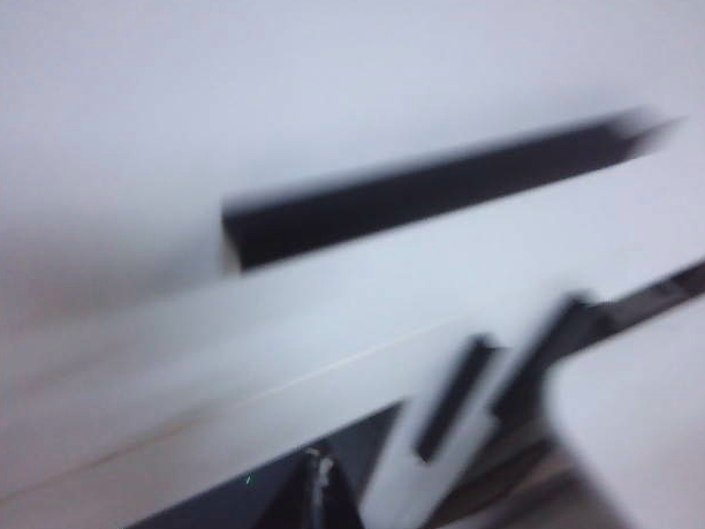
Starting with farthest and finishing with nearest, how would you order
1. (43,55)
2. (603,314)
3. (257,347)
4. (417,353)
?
(603,314)
(417,353)
(257,347)
(43,55)

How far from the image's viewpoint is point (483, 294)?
0.239 m

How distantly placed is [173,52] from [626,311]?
0.422 metres

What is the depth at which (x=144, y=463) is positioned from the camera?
0.646 feet

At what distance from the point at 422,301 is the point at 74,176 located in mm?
142

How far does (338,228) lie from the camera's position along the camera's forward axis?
128mm

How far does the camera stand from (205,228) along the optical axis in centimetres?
12.3

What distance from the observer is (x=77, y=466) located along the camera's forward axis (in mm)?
175

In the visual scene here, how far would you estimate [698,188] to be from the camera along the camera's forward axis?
0.913ft

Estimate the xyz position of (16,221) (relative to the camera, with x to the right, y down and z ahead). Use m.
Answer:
(-0.062, -0.008, 0.099)

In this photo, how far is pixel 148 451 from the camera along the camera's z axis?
0.191 meters

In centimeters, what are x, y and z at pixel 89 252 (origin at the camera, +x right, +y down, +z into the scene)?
(-5.6, -0.2, 11.3)

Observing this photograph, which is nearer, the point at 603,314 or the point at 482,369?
the point at 482,369

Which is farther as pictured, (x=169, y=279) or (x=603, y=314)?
(x=603, y=314)

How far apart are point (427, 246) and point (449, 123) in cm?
5.3

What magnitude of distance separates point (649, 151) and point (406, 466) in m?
0.300

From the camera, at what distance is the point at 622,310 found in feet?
1.362

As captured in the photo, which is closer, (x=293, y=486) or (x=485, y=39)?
(x=293, y=486)

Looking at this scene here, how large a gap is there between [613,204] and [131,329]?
0.205m

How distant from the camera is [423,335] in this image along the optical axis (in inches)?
9.43

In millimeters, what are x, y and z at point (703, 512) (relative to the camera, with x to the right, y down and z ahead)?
(218, 154, 319)

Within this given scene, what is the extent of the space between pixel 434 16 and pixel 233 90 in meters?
0.045

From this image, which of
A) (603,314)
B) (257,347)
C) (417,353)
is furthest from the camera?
(603,314)
